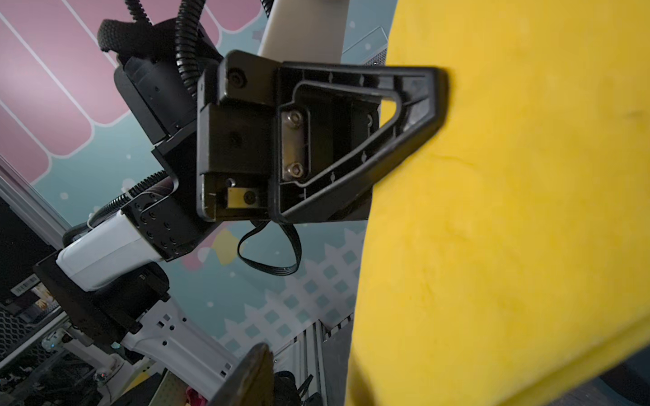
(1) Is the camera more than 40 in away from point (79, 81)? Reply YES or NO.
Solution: NO
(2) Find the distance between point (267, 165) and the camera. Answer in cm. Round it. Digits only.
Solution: 14
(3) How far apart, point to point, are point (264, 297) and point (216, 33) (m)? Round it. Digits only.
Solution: 0.57
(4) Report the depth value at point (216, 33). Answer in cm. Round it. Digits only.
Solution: 64
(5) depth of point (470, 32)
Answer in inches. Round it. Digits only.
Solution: 3
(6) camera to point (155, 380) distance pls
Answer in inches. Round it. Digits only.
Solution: 32
